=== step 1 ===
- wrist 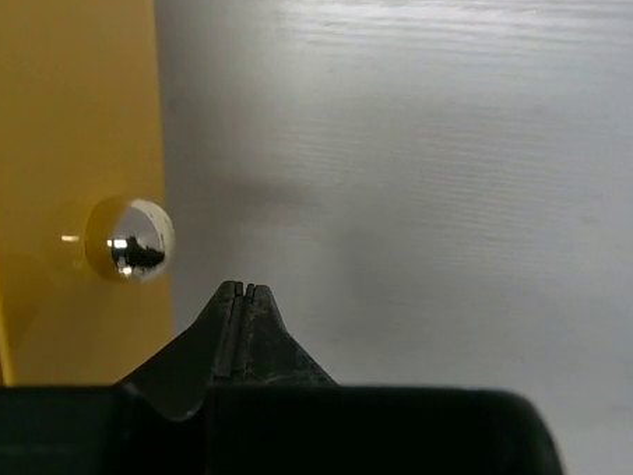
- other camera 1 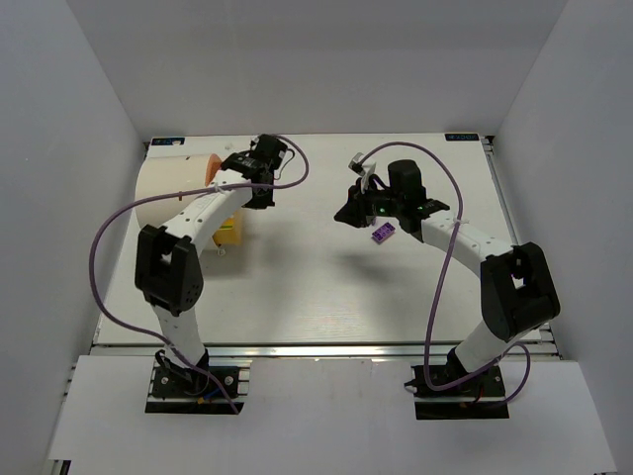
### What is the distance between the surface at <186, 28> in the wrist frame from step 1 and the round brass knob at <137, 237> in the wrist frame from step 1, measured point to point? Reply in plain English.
From the surface at <186, 28> in the wrist frame from step 1 to the round brass knob at <137, 237> in the wrist frame from step 1 it is 16 centimetres.

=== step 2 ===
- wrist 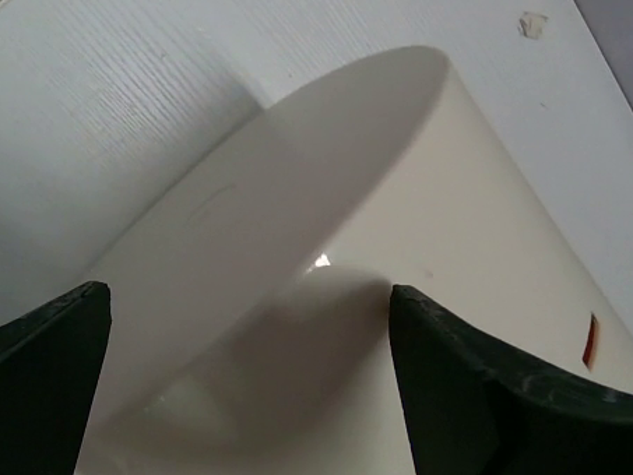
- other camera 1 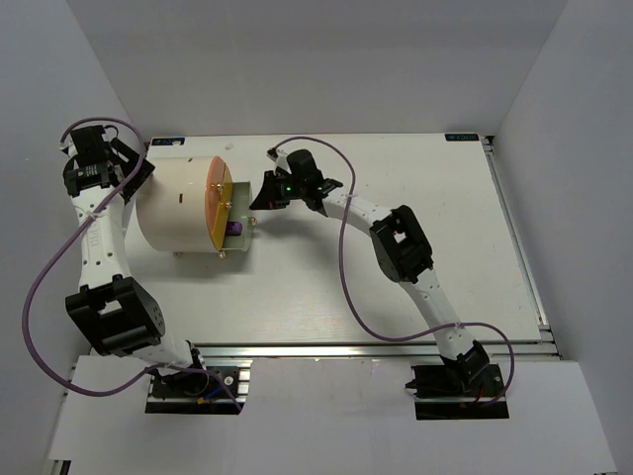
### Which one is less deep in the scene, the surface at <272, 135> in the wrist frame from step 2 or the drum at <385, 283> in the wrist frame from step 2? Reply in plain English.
Depth-wise, of the surface at <272, 135> in the wrist frame from step 2 and the drum at <385, 283> in the wrist frame from step 2, the nearer is the drum at <385, 283> in the wrist frame from step 2.

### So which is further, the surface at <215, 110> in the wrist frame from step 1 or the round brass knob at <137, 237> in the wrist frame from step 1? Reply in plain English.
Of the surface at <215, 110> in the wrist frame from step 1 and the round brass knob at <137, 237> in the wrist frame from step 1, the one sitting further away is the surface at <215, 110> in the wrist frame from step 1.

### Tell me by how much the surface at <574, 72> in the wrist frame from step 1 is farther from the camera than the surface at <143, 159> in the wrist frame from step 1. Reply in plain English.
The depth gap between the surface at <143, 159> in the wrist frame from step 1 and the farther surface at <574, 72> in the wrist frame from step 1 is 8 centimetres.

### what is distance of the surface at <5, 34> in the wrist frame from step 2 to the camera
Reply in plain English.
The camera depth at the surface at <5, 34> in the wrist frame from step 2 is 31 centimetres.

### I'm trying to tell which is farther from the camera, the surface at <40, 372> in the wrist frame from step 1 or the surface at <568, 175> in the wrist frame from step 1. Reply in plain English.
Ranking the surface at <40, 372> in the wrist frame from step 1 and the surface at <568, 175> in the wrist frame from step 1 by depth, the farther comes out as the surface at <568, 175> in the wrist frame from step 1.

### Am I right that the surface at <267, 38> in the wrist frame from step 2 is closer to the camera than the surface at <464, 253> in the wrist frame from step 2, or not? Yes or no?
No

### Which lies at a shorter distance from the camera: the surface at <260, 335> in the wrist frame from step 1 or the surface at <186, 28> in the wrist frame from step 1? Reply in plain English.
Comparing the surface at <260, 335> in the wrist frame from step 1 with the surface at <186, 28> in the wrist frame from step 1, the nearer to the camera is the surface at <260, 335> in the wrist frame from step 1.

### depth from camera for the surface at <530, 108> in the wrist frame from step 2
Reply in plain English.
Seen from the camera, the surface at <530, 108> in the wrist frame from step 2 lies at a depth of 50 centimetres.

